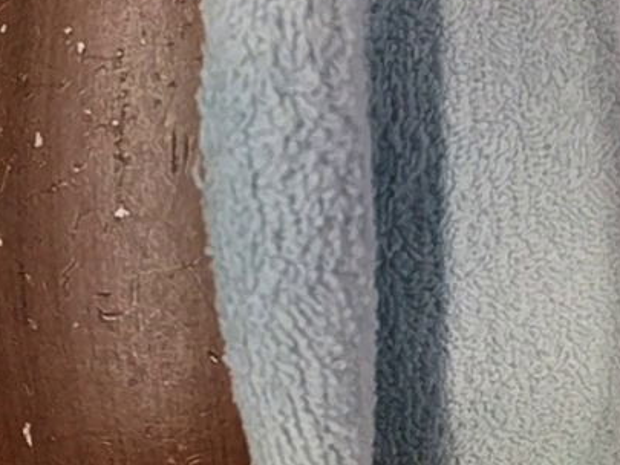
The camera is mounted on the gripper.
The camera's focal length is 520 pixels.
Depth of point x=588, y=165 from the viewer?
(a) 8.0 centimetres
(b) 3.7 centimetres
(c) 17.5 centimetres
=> (a)
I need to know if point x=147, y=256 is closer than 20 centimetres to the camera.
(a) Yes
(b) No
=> (a)
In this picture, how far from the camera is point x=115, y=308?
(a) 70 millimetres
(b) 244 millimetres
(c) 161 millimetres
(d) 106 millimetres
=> (d)
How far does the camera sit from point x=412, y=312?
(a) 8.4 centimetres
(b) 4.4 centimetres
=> (a)
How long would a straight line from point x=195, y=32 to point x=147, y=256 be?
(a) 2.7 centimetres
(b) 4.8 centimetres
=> (b)
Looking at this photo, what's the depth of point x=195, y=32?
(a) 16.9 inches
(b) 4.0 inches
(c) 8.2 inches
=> (b)
